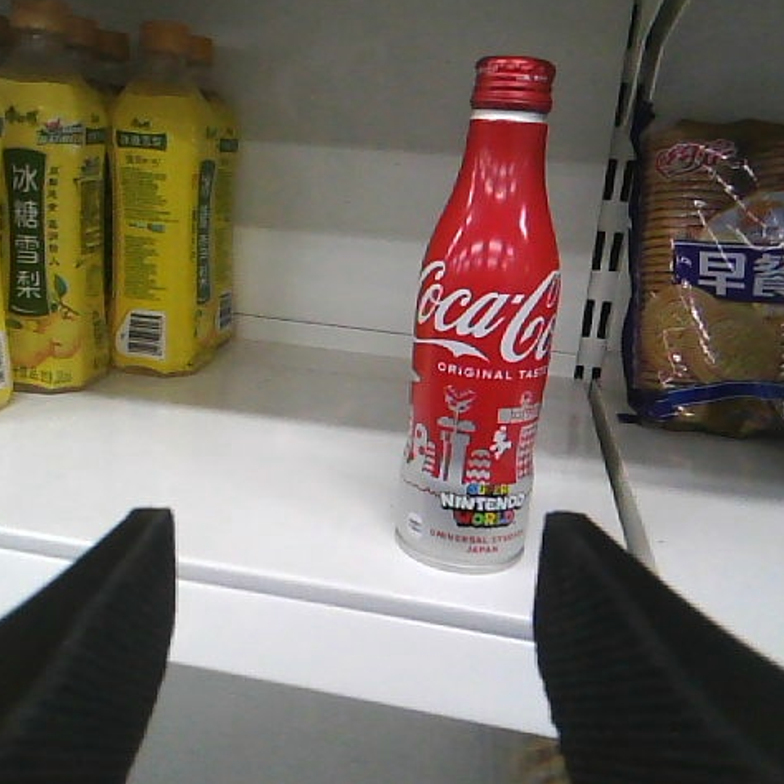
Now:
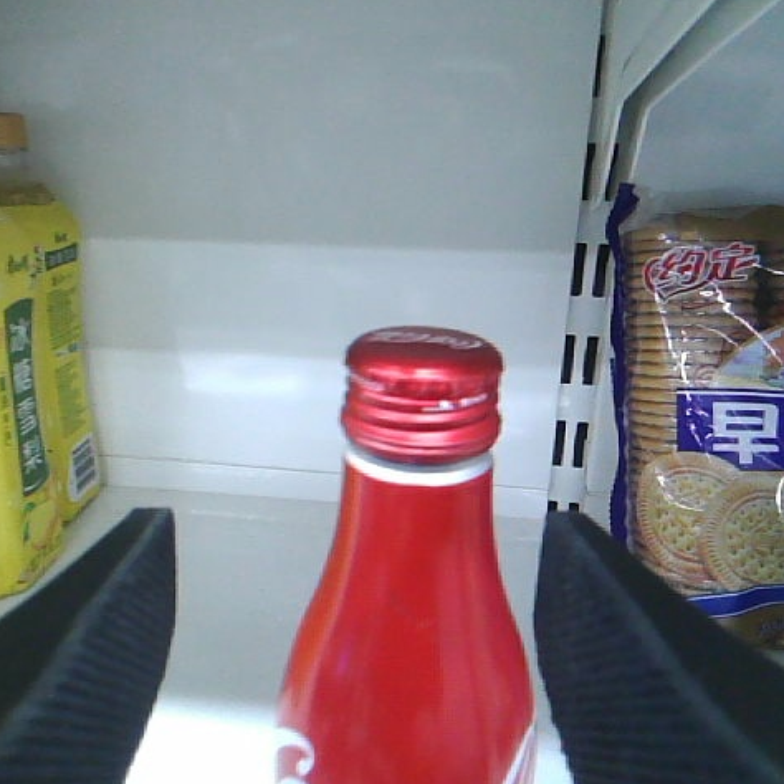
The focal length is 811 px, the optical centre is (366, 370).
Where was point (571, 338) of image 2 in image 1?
[602, 233]
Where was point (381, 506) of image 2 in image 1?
[490, 134]
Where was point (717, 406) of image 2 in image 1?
[702, 254]
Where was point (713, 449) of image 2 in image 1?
[698, 283]
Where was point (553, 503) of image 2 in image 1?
[580, 368]
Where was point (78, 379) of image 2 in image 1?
[227, 244]
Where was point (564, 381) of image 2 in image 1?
[595, 267]
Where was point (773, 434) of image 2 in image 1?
[741, 275]
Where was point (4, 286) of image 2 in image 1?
[203, 145]
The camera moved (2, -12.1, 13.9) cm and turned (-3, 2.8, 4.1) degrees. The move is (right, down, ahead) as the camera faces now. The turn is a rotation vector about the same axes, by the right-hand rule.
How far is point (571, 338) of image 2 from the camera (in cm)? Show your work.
Same point in image 1: (602, 233)
Lens distortion: small
Without the rotation = (602, 233) rotated by (3, -2.8, -4.1) degrees = (550, 176)
Parallax in y = 176 - 338 = -162 px
Pixels from centre = 176 - 370 = -194 px
Depth = (focal length * move down - pixels from centre * move ahead) / parallax = (811 * (-12.1) - (-194) * 13.9) / (-162) = (-9813.1 - (-2696.6)) / (-162) = -7116.5 / (-162) = 43.9 cm
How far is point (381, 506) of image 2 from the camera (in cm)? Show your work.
Same point in image 1: (490, 134)
Lens distortion: small
Without the rotation = (490, 134) rotated by (3, -2.8, -4.1) degrees = (433, 82)
Parallax in y = 82 - 506 = -424 px
Pixels from centre = 82 - 370 = -288 px
Depth = (focal length * move down - pixels from centre * move ahead) / parallax = (811 * (-12.1) - (-288) * 13.9) / (-424) = (-9813.1 - (-4003.2)) / (-424) = -5809.9 / (-424) = 13.7 cm
